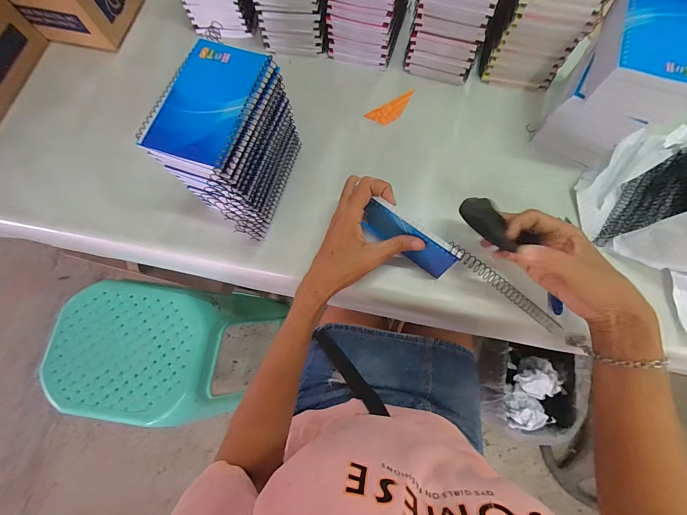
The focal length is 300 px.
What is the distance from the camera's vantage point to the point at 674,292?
350 mm

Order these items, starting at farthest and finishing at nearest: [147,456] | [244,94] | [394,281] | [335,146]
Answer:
1. [147,456]
2. [335,146]
3. [394,281]
4. [244,94]

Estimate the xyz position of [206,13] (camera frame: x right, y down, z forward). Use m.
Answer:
(-0.200, -0.357, 0.443)

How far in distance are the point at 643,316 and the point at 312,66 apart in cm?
50.4

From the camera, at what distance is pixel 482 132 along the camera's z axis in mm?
430

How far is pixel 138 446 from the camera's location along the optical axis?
98.4 cm

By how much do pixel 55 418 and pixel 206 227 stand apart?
1120 mm

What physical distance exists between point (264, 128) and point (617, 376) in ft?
1.403

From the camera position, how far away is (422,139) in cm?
42.8

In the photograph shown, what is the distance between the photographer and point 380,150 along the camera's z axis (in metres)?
0.422

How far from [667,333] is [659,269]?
0.245 feet

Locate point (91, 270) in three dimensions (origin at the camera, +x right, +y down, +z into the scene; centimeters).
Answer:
(-91.6, 4.8, 110.2)

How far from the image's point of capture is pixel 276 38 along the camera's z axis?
44.4 centimetres

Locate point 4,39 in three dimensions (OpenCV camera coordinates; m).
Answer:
(-0.452, -0.291, 0.405)

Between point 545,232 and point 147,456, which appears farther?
point 147,456

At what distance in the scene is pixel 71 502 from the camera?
0.963 metres

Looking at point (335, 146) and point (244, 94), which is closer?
point (244, 94)

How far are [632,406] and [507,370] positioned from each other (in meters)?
0.532

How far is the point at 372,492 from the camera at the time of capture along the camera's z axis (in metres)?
0.216

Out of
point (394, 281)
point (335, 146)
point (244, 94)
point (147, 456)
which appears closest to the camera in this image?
point (244, 94)

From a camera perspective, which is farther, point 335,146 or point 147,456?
point 147,456

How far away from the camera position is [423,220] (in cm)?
39.2

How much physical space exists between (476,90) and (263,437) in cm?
52.0
